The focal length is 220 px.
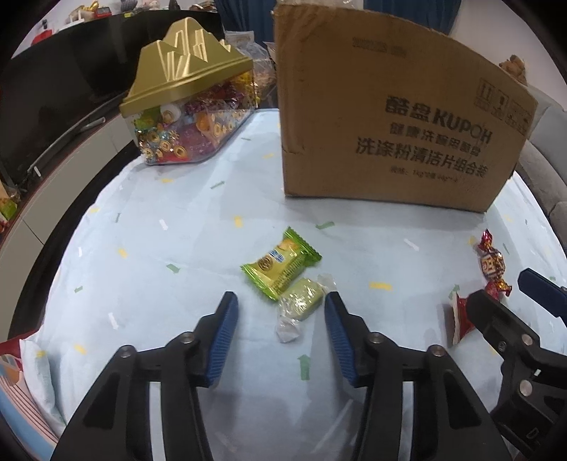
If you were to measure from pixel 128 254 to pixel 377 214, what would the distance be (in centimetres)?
21.5

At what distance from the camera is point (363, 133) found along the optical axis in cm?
12.6

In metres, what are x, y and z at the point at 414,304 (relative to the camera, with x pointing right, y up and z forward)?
(0.087, -0.041, 0.119)

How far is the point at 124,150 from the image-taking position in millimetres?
935

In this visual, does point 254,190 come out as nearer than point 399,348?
No

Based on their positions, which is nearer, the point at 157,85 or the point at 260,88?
the point at 157,85

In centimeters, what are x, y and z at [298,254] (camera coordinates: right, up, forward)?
(1.1, -0.8, 13.3)

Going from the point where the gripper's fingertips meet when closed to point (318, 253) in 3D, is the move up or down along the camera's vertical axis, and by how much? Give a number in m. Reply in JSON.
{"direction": "up", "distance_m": 0.027}

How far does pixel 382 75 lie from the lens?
9.0cm

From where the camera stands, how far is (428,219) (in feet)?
0.53

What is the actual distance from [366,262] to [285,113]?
4.43 inches

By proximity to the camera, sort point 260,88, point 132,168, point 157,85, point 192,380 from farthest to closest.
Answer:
point 260,88
point 132,168
point 157,85
point 192,380

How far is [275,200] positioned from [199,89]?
0.14 metres

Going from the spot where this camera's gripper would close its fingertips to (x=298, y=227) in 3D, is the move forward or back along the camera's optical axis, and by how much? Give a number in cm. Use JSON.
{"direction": "forward", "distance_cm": 3.2}

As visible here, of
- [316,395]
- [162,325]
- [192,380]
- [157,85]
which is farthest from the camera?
[157,85]

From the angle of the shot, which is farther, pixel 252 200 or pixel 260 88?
pixel 260 88

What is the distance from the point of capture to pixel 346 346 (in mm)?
79

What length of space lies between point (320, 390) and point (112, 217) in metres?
0.25

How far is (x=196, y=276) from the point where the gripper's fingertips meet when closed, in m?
0.06

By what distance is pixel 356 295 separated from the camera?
127 mm

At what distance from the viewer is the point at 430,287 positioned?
4.89 inches

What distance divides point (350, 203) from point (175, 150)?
0.20 m

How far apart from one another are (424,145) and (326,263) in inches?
4.52

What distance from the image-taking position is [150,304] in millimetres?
127

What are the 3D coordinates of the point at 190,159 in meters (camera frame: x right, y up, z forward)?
(-0.107, 0.096, 0.229)

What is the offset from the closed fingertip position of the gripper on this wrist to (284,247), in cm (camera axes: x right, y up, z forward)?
(0.2, 3.1, 0.5)

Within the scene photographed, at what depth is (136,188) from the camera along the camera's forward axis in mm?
212
